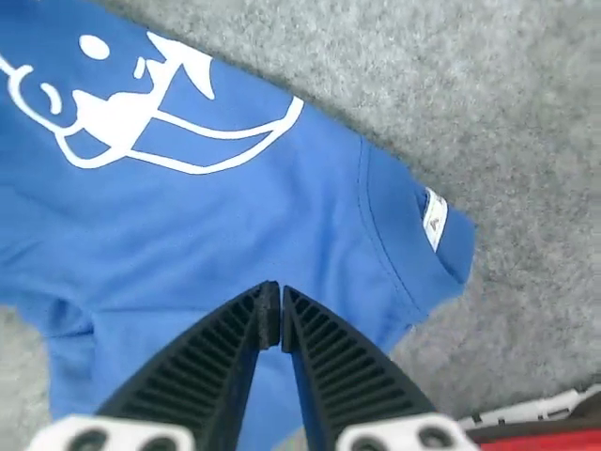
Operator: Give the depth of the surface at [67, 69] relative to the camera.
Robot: 7.5 inches
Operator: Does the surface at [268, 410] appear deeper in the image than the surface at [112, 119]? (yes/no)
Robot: Yes
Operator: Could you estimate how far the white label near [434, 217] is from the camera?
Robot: 8.1 inches
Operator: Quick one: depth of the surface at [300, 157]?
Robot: 7.9 inches
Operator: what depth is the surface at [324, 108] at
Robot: 7.8 inches
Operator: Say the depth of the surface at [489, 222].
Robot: 8.7 inches
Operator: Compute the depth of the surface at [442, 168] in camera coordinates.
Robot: 8.3 inches
